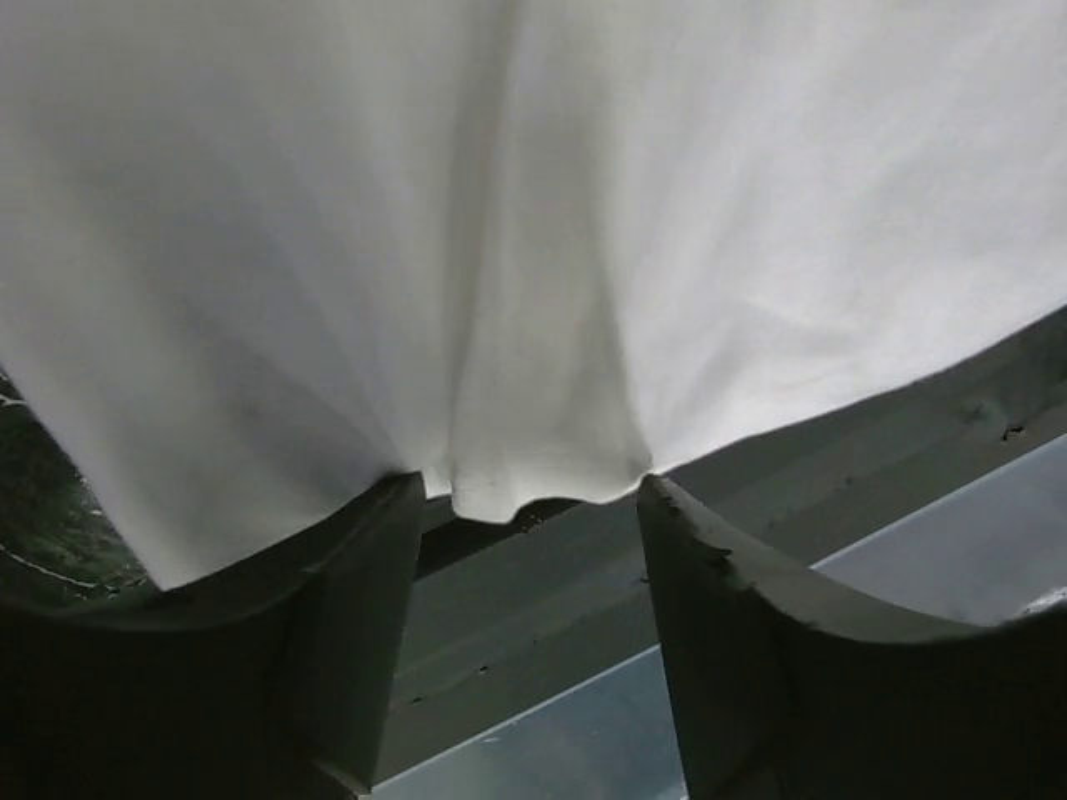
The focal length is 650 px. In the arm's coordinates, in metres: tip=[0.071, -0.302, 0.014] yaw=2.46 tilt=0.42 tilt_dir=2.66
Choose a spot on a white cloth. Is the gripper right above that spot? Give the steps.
White cloth: pixel (520, 250)
Spot straight below the gripper: (525, 485)
Error right in the picture ≈ 0.000 m
Error up in the picture ≈ 0.060 m
Picture right, in the arm's axes = (cos(yaw), sin(yaw)) = (cos(2.46), sin(2.46)) = (-0.777, 0.630)
Picture up, in the arm's axes = (-sin(yaw), cos(yaw)) = (-0.630, -0.777)
Move = error right × picture right + error up × picture up = 0.000 × (-0.777, 0.630) + 0.060 × (-0.630, -0.777) = (-0.038, -0.047) m
Target = tip + move = (0.071, -0.302) + (-0.038, -0.047) = (0.033, -0.349) m
Distance to move = √((-0.038)² + (-0.047)²) = 0.060 m
Lined up (within 0.02 m)? 0.060 ≥ 0.02, so no
